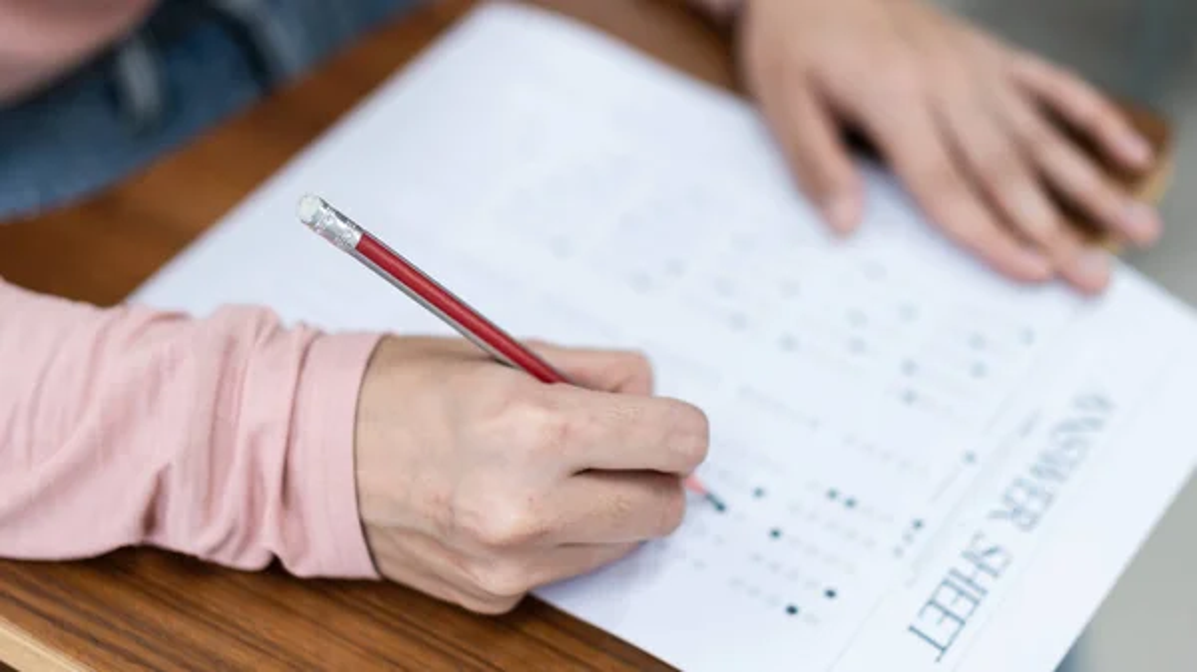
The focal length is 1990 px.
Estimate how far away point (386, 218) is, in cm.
71.9
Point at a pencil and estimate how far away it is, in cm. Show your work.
Pixel: (439, 302)
Endpoints: (300, 202), (723, 505)
Apparent size = sqrt((723 - 300)**2 + (505 - 202)**2) = 520 px
Physical size ~ 14.5 cm
Depth = focal length * physical size / apparent size = 1990 * 14.5 / 520 = 55.5 cm
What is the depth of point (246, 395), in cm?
59.6
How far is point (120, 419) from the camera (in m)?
0.597
